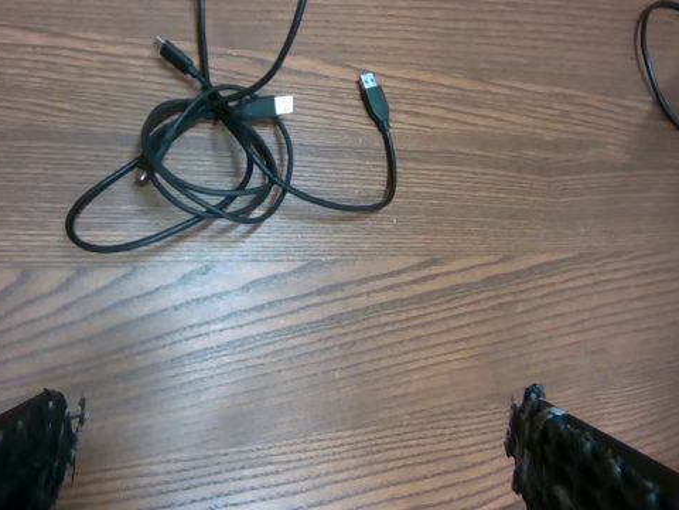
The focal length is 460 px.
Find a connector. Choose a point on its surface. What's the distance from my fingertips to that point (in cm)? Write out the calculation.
Where the fingertips would meet: at (293, 418), depth ~ 9.5 cm
Connector: at (371, 91), depth ~ 37.0 cm
Forward = object depth - fingertip depth = 37.0 - 9.5 = 27.5 cm
Right of the fingertips ~ 6.0 cm
Down from the fingertips ~ -16.6 cm
Total distance = sqrt(forward**2 + right**2 + down**2) = sqrt(27.5**2 + 6.0**2 + (-16.6)**2) = 32.7 cm
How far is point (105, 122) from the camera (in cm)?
30.7
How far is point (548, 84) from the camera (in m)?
0.441
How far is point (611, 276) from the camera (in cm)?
42.5
